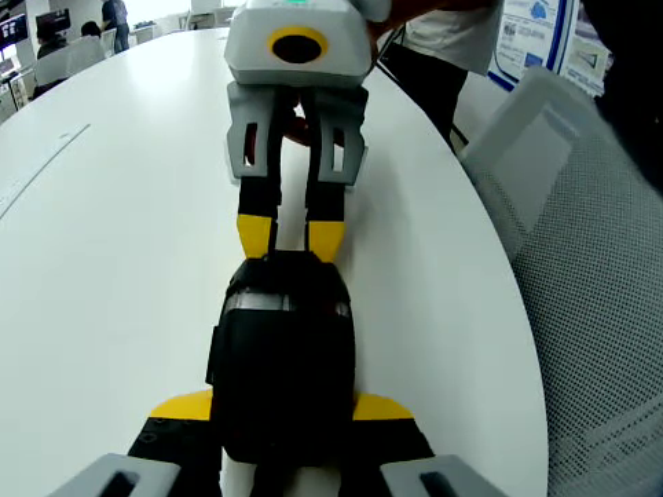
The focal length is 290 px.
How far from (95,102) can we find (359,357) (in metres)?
0.662

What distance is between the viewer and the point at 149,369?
0.134m

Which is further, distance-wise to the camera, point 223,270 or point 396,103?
point 396,103

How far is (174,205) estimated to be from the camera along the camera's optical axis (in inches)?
8.76

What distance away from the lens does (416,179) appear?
30.2 cm

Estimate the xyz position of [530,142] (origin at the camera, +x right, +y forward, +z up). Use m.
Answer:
(0.284, 0.318, 0.149)

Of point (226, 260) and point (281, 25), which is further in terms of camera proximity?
point (226, 260)

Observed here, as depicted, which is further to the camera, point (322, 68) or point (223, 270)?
point (223, 270)

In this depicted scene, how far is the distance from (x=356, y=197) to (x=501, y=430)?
0.740 ft

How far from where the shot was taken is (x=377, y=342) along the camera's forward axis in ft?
0.570

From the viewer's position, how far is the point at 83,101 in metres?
0.407

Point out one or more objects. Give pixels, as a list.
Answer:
- mesh office chair (603,310)

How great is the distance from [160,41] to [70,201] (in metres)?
1.278

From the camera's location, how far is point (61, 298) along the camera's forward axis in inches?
5.67

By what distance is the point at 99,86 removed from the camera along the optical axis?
48.0 centimetres

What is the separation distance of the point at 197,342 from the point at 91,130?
41.5cm

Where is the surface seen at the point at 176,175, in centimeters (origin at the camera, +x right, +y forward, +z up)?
(-15.1, 25.1, 7.4)

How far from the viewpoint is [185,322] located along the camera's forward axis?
0.520 feet
